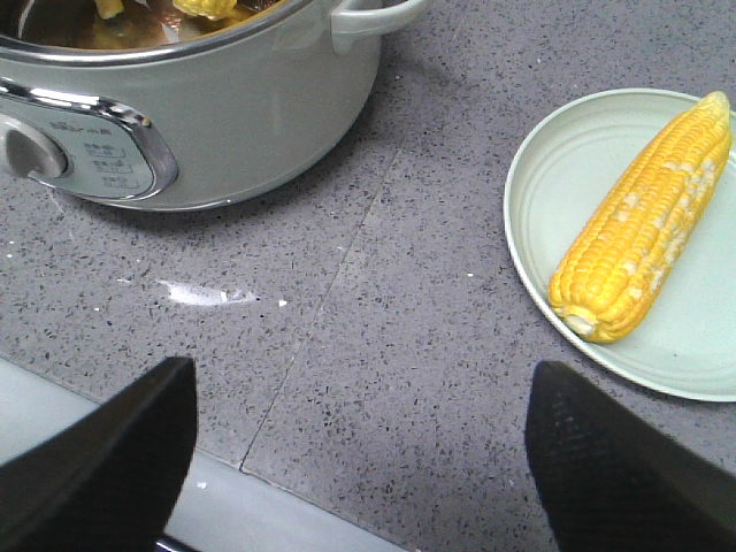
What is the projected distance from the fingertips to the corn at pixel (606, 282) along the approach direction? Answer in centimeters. 15.7 centimeters
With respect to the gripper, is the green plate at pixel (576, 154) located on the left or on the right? Right
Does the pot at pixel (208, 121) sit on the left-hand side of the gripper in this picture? Yes
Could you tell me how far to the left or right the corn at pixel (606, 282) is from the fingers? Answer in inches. Right by 4.6 inches
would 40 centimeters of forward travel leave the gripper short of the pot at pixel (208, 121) No
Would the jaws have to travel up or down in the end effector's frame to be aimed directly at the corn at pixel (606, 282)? Down
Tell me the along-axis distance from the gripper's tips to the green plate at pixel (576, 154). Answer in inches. 10.1 inches
